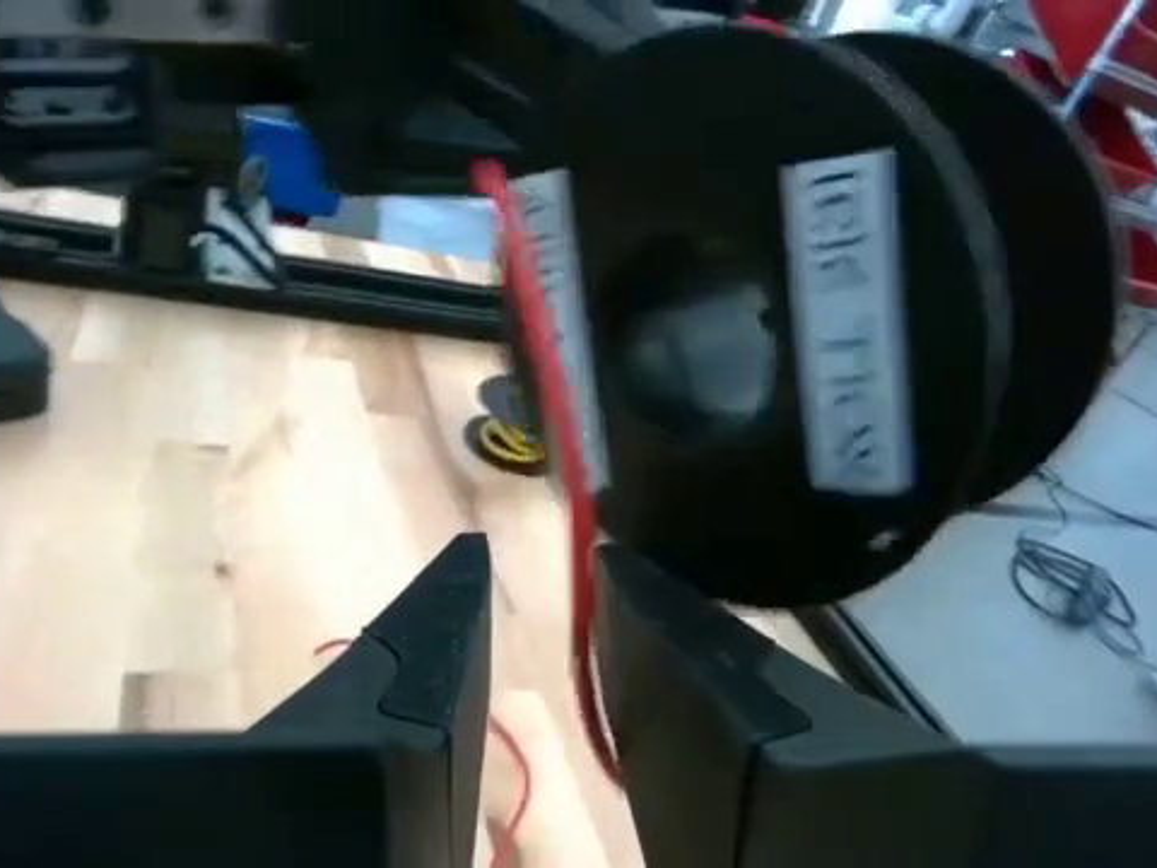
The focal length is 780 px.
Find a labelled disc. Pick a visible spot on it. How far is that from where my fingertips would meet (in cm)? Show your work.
Where the fingertips would meet: pixel (546, 572), depth ~ 10.9 cm
Labelled disc: pixel (1042, 184), depth ~ 8.3 cm
Forward = object depth - fingertip depth = 8.3 - 10.9 = -2.6 cm
Right of the fingertips ~ 5.1 cm
Down from the fingertips ~ -4.6 cm
Total distance = sqrt(forward**2 + right**2 + down**2) = sqrt((-2.6)**2 + 5.1**2 + (-4.6)**2) = 7.3 cm
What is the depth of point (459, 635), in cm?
7.6
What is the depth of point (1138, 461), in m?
3.20
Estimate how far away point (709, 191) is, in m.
0.09
